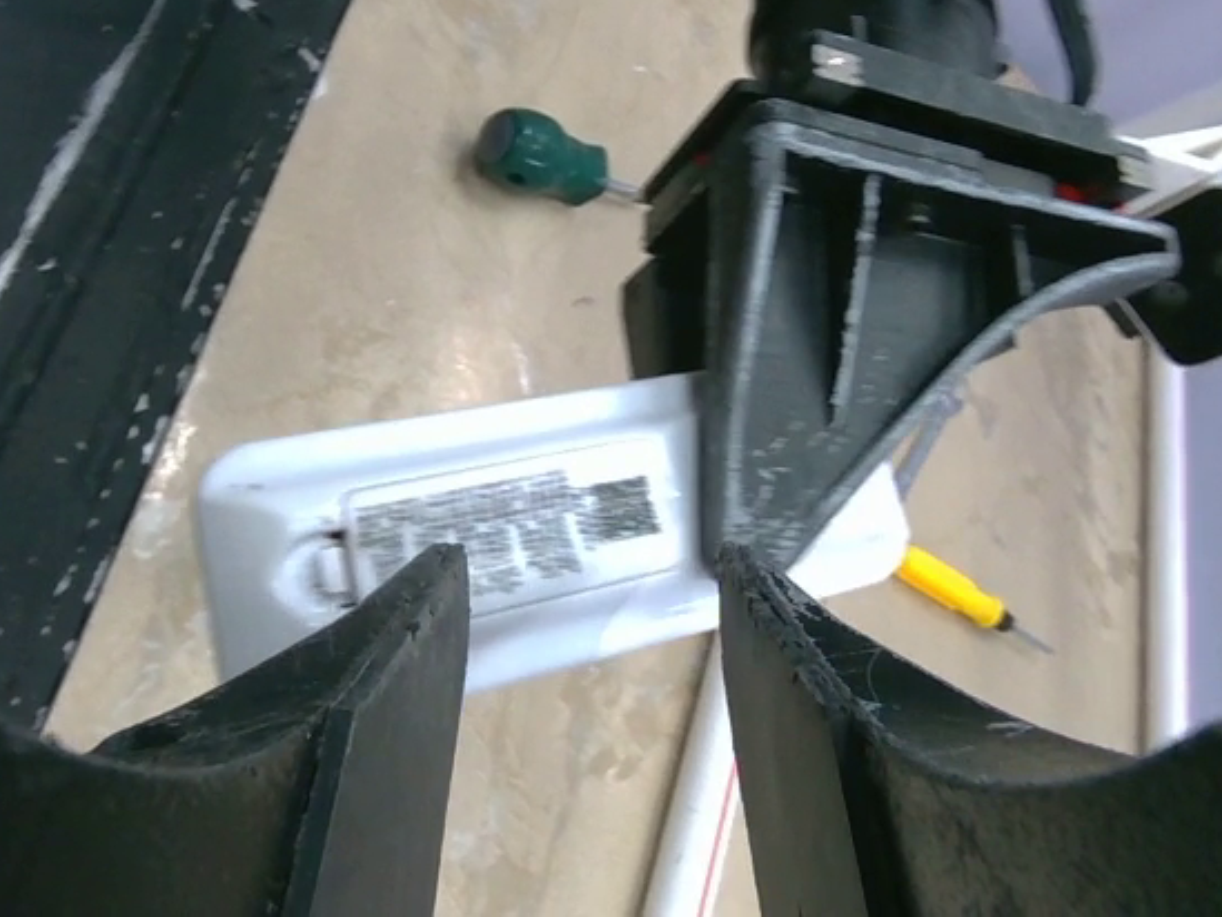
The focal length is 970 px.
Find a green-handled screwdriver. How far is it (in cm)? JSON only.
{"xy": [526, 150], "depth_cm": 39.8}
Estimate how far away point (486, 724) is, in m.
0.35
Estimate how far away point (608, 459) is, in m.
0.17
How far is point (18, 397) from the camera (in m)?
0.29
